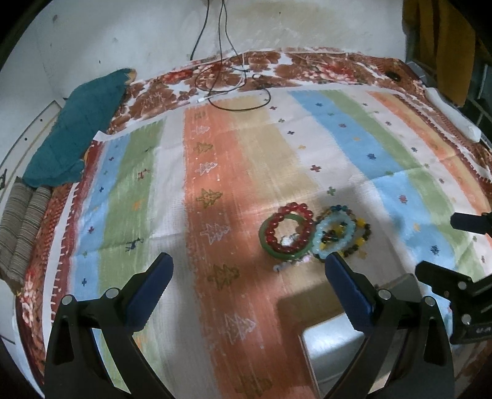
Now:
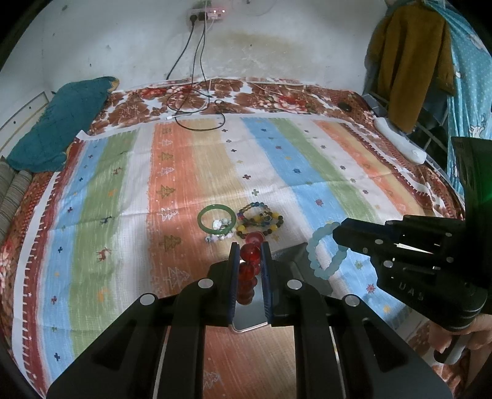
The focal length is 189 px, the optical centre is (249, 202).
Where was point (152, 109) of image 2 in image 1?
[179, 94]
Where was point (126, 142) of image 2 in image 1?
[151, 136]
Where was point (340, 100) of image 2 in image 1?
[386, 68]
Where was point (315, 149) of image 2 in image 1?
[381, 126]
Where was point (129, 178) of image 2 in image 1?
[159, 182]
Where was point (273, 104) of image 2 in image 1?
[319, 75]
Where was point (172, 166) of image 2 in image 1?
[213, 160]
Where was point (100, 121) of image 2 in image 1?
[120, 116]
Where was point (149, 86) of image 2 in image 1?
[172, 70]
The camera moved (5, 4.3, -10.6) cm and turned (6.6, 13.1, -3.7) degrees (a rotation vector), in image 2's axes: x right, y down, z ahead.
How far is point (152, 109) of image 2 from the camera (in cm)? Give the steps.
In image 1: (179, 94)
Lens distortion: too large to triangulate
Estimated depth ≈ 63.6 cm
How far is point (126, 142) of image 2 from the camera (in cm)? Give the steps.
In image 1: (151, 136)
Lens distortion: too large to triangulate
Estimated depth ≈ 48.8 cm
